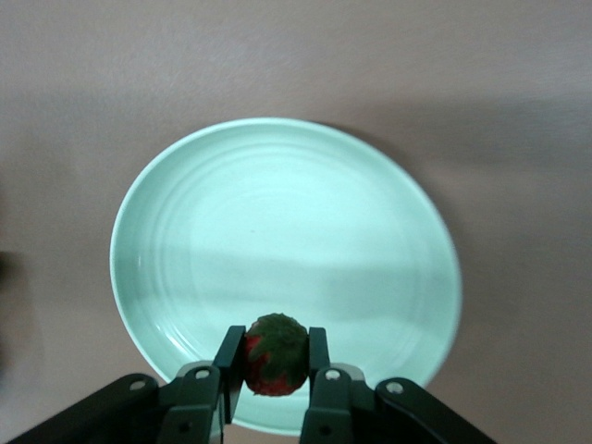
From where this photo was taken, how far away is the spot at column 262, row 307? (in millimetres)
229 mm
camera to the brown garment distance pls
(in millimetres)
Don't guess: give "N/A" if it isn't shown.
N/A
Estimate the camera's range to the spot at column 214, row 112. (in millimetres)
199 mm
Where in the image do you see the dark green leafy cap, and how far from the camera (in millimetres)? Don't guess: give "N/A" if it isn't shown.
column 277, row 355, 139 mm
